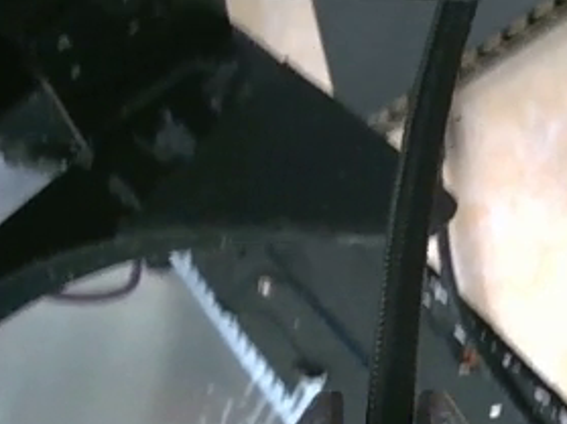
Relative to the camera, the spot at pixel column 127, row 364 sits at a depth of 63.3 cm.
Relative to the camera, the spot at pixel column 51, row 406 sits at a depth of 71.7 cm.
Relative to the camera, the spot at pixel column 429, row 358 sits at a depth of 42.0 cm.
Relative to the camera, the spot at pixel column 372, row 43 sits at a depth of 43.3 cm.
